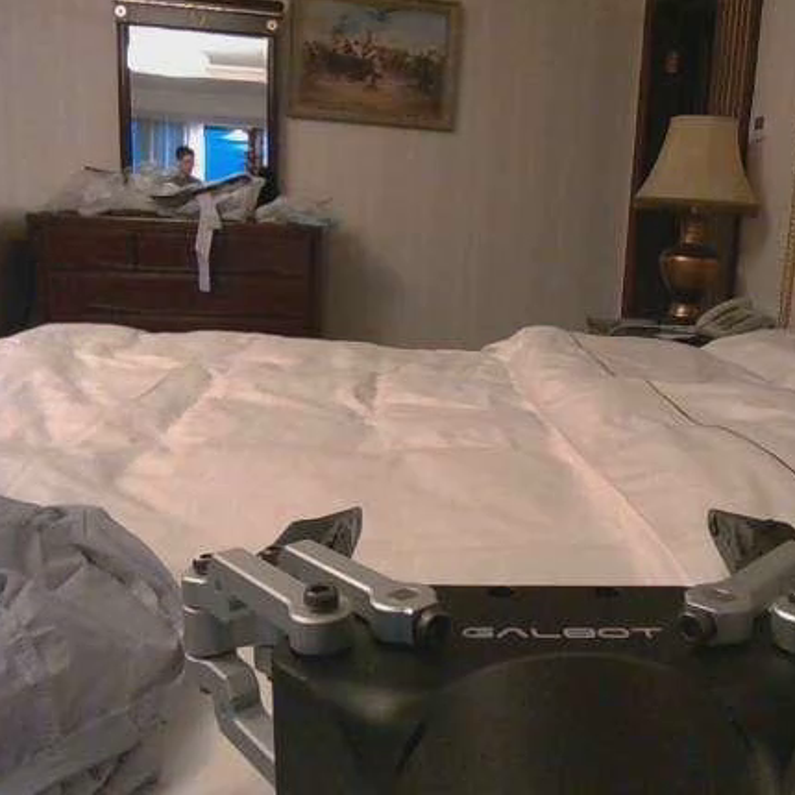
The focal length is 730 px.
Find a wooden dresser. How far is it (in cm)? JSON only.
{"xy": [110, 269], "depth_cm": 304.1}
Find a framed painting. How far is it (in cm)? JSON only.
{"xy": [372, 60], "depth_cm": 355.5}
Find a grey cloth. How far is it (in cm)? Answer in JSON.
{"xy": [48, 609], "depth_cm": 38.3}
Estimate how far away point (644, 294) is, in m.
3.816
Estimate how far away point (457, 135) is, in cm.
369.8
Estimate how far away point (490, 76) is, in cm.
367.8
